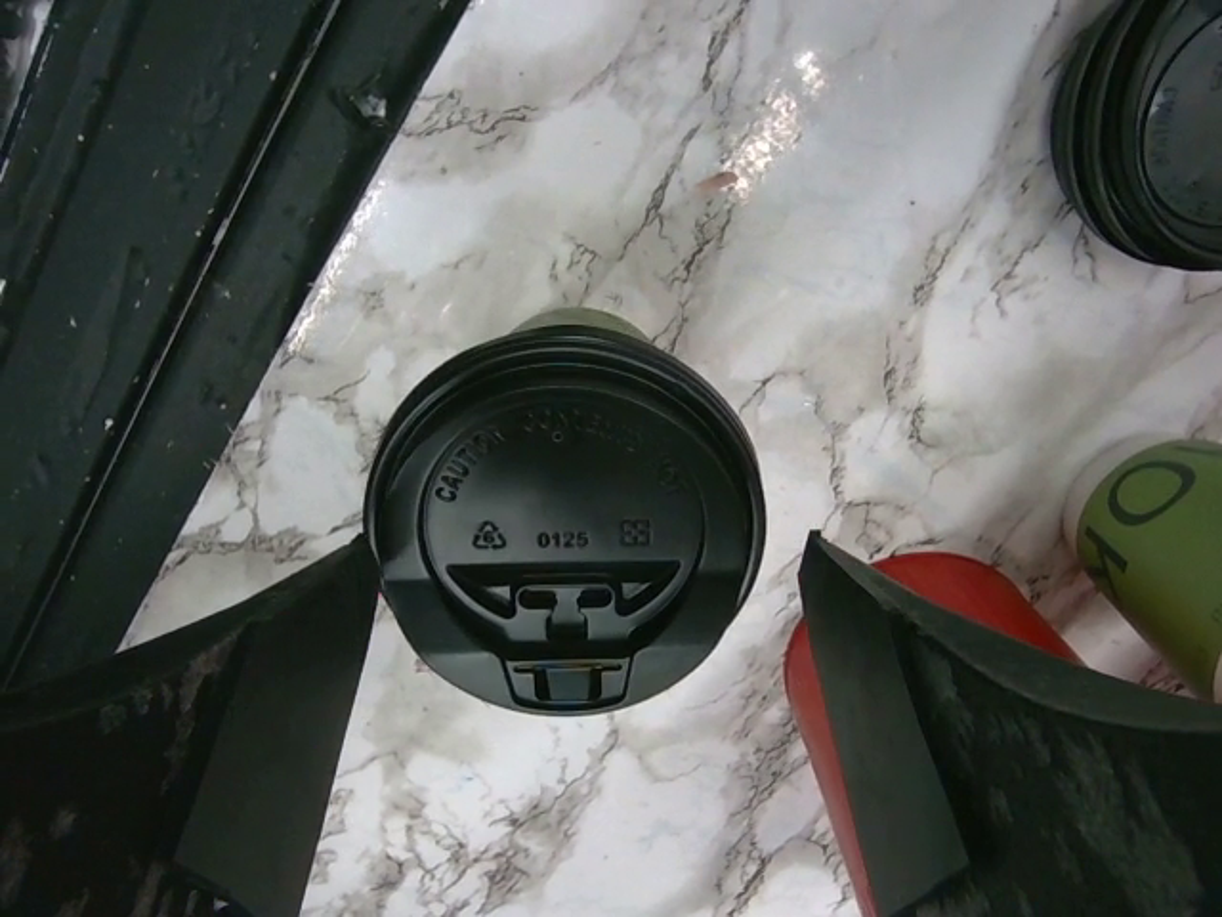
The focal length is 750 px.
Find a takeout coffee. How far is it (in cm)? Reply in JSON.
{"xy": [564, 516], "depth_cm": 15.6}
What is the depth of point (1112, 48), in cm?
20.1
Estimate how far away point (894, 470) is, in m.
0.282
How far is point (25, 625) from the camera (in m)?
0.304
